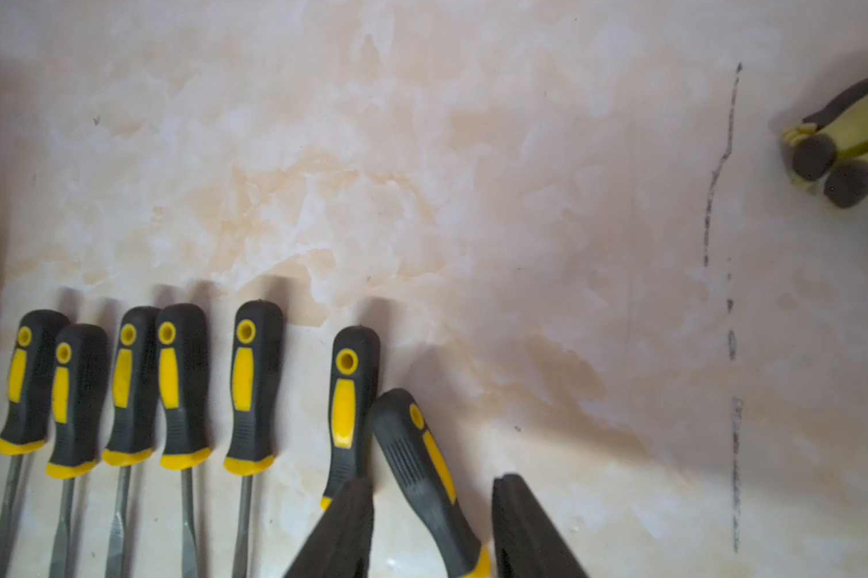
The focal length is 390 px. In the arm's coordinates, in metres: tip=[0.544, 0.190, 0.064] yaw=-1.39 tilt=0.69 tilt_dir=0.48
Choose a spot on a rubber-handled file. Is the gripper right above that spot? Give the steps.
Rubber-handled file: at (410, 438)
Where the gripper would land: (455, 470)
Offset right in the picture ~ -0.013 m
Offset up in the picture ~ 0.011 m
Picture right, in the arm's axes = (cos(yaw), sin(yaw)) = (cos(-1.39), sin(-1.39)) = (0.180, -0.984)
Picture up, in the arm's axes = (-sin(yaw), cos(yaw)) = (0.984, 0.180)
Move = offset right * picture right + offset up * picture up = -0.013 * (0.180, -0.984) + 0.011 * (0.984, 0.180) = (0.008, 0.015) m
Target = tip + move = (0.544, 0.190) + (0.008, 0.015) = (0.552, 0.205) m
Distance to move = sqrt(0.008**2 + 0.015**2) = 0.017 m
Lined up (within 0.02 m)? 0.017 < 0.02, so yes
